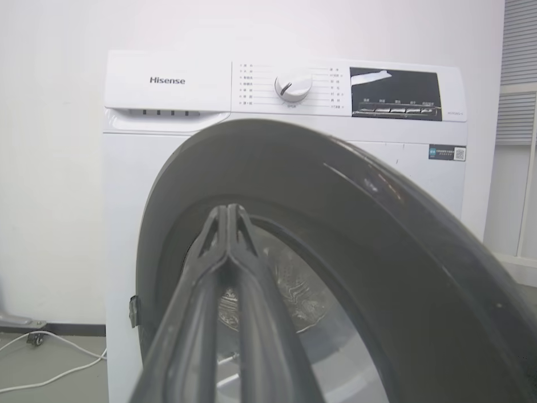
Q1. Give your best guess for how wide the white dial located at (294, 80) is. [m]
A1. 0.058 m.

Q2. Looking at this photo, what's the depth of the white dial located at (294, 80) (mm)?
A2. 440 mm.

